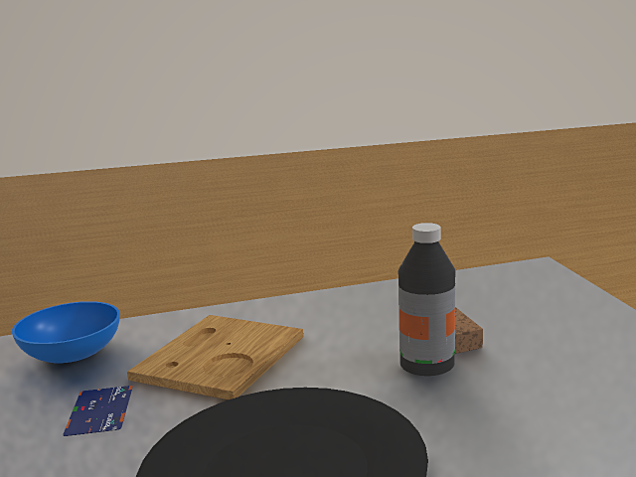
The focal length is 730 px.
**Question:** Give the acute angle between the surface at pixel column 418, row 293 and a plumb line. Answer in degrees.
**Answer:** 0°

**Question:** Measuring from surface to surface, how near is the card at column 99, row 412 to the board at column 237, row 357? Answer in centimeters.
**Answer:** 1.0 cm

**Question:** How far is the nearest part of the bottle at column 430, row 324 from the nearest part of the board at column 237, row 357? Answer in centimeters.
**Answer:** 13.3 cm

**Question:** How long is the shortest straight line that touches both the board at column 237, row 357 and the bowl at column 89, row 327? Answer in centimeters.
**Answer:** 5.6 cm

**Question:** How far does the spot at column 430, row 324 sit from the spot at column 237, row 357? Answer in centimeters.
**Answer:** 23.1 cm

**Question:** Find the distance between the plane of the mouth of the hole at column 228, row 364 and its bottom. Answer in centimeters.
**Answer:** 0.6 cm

